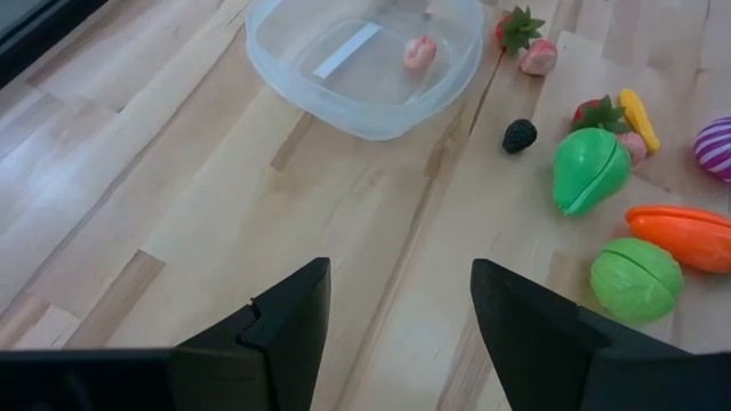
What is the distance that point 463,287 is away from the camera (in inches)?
9.82

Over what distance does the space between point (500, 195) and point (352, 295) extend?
13.4 centimetres

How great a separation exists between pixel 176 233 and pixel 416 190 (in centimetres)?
17.3

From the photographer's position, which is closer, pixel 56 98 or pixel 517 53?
pixel 56 98

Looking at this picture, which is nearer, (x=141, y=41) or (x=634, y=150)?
(x=634, y=150)

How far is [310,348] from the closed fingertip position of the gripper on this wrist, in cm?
3.7

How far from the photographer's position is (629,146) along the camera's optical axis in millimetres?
278

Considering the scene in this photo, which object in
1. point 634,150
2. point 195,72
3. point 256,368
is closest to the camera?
point 256,368

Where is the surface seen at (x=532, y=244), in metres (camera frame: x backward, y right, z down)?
(-0.265, 0.118, 0.025)

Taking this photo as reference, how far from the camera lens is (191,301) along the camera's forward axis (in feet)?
0.77

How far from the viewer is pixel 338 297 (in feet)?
0.80

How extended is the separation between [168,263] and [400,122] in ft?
0.60

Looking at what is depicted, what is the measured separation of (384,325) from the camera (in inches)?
9.32

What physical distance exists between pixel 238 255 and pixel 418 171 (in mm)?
145

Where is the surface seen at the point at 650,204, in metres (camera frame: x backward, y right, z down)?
(-0.284, 0.219, -0.004)

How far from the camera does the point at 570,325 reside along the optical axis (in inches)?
2.58

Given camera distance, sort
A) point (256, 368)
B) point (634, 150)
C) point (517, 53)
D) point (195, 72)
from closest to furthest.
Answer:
point (256, 368) < point (634, 150) < point (195, 72) < point (517, 53)

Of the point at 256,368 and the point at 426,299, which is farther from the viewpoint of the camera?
the point at 426,299

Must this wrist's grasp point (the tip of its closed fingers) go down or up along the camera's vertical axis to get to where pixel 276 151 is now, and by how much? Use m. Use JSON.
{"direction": "up", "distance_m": 0.064}

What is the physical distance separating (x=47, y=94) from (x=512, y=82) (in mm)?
389

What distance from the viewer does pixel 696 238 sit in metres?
0.24

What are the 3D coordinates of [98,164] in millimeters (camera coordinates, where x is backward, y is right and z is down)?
(-272, -201, -33)

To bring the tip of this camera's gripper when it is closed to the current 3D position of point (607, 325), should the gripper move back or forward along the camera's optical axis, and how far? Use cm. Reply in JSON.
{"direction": "back", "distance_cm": 4.3}

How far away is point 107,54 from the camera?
316mm

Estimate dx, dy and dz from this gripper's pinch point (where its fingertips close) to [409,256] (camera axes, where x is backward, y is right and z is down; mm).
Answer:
(-147, 18, 13)

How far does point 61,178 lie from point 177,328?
147 mm

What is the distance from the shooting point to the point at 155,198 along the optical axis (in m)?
0.26
